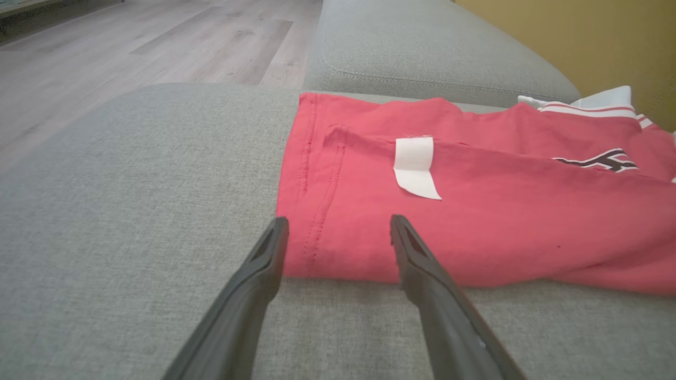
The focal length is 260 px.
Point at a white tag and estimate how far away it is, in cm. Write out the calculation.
Pixel: (415, 167)
Edges: (394, 172), (430, 167)
Apparent size = √((430 - 394)² + (172 - 167)²) = 36 px
Real size ≈ 2.5 cm
Depth = focal length · real size / apparent size = 260 · 2.5 / 36 = 18.1 cm
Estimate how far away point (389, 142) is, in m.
0.193
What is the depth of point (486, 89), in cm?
45.1
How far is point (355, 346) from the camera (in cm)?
11.0
